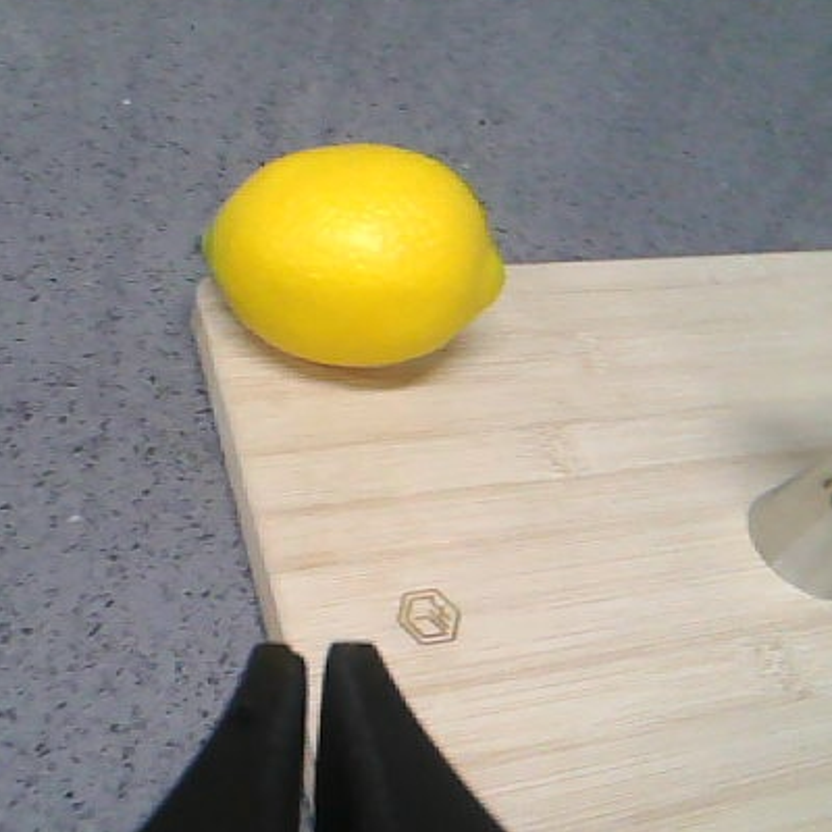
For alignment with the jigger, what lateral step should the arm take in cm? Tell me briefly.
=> Should be 14.7 cm right.
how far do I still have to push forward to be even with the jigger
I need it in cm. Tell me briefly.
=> Roughly 16.5 cm ahead of the tips.
